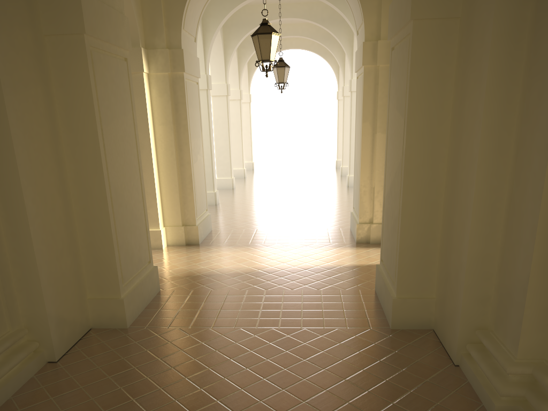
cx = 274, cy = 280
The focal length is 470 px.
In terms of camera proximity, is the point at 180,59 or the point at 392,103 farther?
the point at 180,59

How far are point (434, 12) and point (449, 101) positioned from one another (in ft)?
2.98

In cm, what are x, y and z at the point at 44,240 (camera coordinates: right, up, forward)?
(-256, 44, 522)

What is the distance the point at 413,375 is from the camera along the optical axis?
4.97m

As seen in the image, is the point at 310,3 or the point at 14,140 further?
the point at 310,3

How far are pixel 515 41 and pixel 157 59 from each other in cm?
721

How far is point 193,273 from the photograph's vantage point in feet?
28.0

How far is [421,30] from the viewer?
16.4ft

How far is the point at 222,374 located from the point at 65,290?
2.24 meters

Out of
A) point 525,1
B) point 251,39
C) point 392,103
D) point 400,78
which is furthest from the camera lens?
point 251,39

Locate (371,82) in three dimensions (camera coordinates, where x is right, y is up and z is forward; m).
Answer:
(1.94, 3.92, 9.30)

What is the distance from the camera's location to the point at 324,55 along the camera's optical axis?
79.8 feet

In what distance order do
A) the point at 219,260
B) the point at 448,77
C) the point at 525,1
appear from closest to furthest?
the point at 525,1 < the point at 448,77 < the point at 219,260

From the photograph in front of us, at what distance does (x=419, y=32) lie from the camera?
5.00 metres

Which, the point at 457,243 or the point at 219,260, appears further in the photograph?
the point at 219,260

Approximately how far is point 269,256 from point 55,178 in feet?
15.6

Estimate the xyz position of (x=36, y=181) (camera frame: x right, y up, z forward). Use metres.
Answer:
(-2.57, 1.07, 5.08)

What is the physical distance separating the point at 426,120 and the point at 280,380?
131 inches

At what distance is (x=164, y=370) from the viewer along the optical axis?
5.23 metres

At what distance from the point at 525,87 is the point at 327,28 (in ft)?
49.2

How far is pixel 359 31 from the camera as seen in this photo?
10.0 meters

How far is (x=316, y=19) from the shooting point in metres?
17.0

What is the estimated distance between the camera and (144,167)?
384 inches
